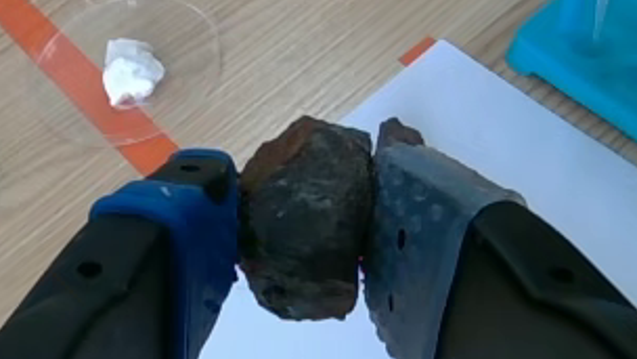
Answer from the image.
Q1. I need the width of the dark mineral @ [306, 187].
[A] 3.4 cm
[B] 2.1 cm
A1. B

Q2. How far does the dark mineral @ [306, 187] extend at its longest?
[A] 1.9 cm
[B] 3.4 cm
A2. B

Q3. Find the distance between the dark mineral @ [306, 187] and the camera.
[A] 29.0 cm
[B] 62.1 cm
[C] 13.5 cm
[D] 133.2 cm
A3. C

